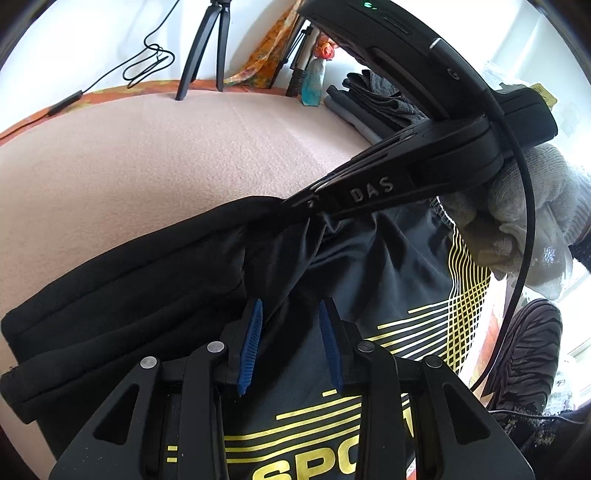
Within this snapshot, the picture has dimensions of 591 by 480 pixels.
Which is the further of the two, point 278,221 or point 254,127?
point 254,127

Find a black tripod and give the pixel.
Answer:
[198, 47]

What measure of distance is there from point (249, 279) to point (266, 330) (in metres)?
0.033

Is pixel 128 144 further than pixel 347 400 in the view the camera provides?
Yes

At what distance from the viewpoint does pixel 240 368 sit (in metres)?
0.068

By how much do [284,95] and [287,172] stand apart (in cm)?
28.4

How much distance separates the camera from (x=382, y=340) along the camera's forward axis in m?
0.143

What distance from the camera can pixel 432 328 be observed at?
16.6 centimetres

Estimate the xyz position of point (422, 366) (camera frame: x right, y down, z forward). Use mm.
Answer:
(45, 42, 61)

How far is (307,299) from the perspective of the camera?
0.470 ft

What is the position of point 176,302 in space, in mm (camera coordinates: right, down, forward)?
(-63, 31, 109)

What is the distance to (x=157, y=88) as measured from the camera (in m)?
0.263

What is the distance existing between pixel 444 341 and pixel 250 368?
187 millimetres

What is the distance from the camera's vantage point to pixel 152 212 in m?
0.142

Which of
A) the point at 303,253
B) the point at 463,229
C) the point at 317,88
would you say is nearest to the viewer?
the point at 463,229

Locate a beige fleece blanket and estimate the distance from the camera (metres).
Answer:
(177, 155), 0.184 metres

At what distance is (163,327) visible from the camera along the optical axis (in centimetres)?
9.9

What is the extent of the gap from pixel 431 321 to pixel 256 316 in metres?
0.166

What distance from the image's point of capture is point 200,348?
0.072 m
